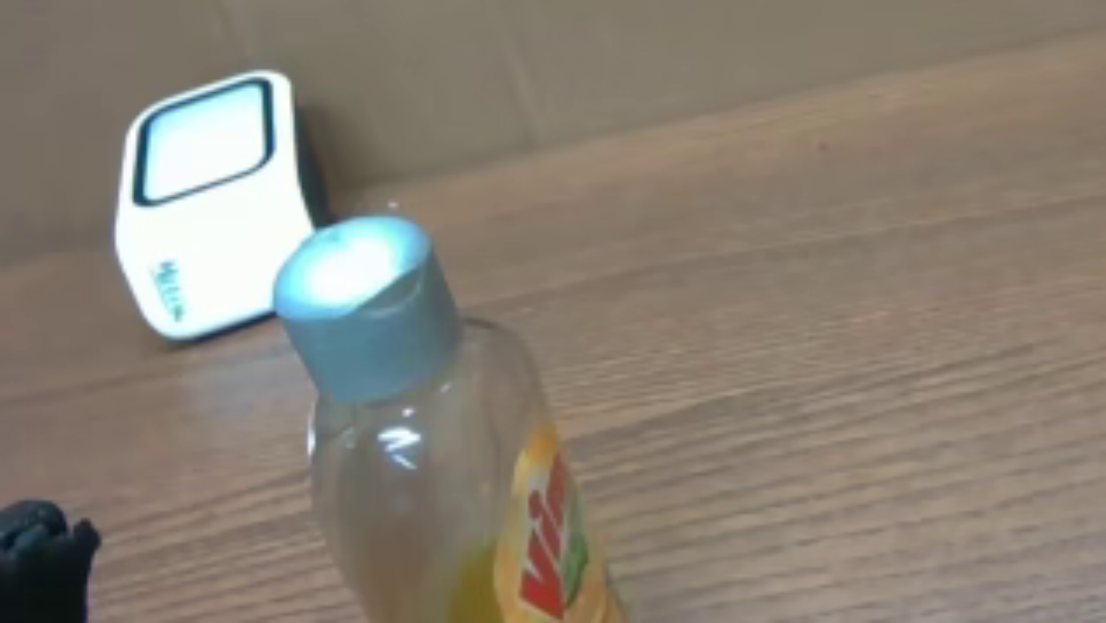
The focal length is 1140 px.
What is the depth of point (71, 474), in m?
0.475
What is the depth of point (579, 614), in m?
0.240
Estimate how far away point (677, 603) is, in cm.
33.0
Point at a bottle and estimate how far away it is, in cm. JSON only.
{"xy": [442, 491], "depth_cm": 21.9}
